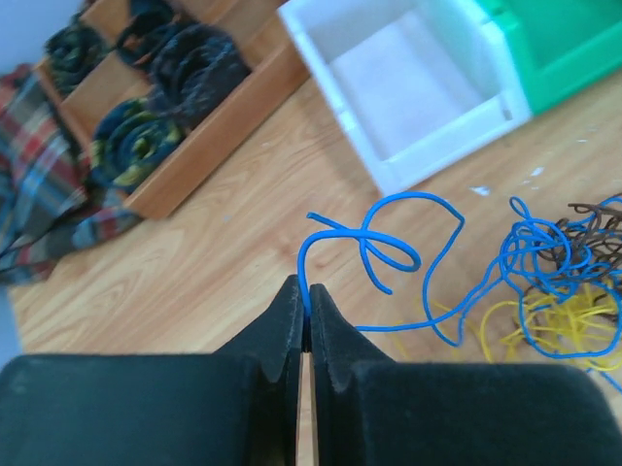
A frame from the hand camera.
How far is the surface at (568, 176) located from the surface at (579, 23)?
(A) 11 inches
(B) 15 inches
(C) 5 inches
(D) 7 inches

C

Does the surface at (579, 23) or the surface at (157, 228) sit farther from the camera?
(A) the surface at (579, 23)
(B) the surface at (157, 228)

B

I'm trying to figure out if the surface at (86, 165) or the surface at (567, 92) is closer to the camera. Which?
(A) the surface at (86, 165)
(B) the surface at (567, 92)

B

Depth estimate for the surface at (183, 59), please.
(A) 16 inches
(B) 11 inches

A

